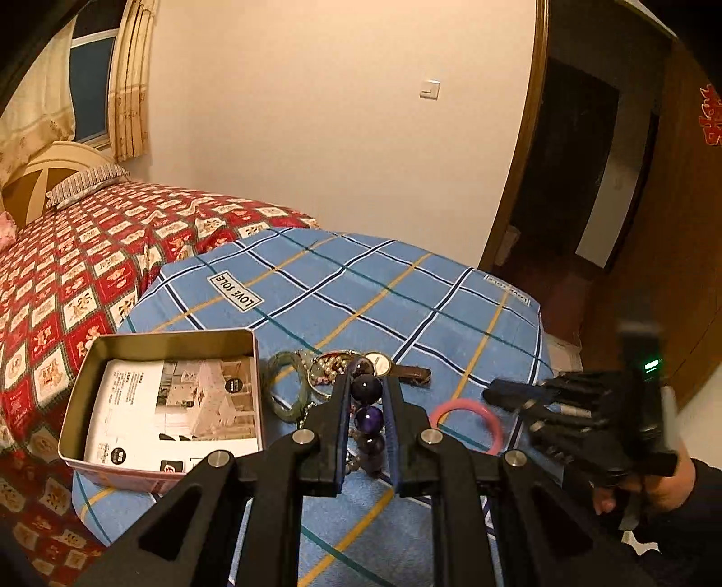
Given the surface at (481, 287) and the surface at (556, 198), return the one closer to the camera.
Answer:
Between the surface at (481, 287) and the surface at (556, 198), the one more in the foreground is the surface at (481, 287).
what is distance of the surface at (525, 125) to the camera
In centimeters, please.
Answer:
Seen from the camera, the surface at (525, 125) lies at a depth of 84.5 cm.
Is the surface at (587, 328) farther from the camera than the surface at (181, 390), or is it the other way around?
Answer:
In this photo, of the surface at (587, 328) and the surface at (181, 390), the more distant one is the surface at (587, 328).
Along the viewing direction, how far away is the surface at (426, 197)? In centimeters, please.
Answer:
Relative to the camera, the surface at (426, 197) sits at a depth of 126.6 cm.
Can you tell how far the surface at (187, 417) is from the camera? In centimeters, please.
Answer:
The camera is separated from the surface at (187, 417) by 21.1 cm.
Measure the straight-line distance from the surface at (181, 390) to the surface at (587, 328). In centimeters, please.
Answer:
As the crow flies, the surface at (181, 390) to the surface at (587, 328) is 200.8 cm.
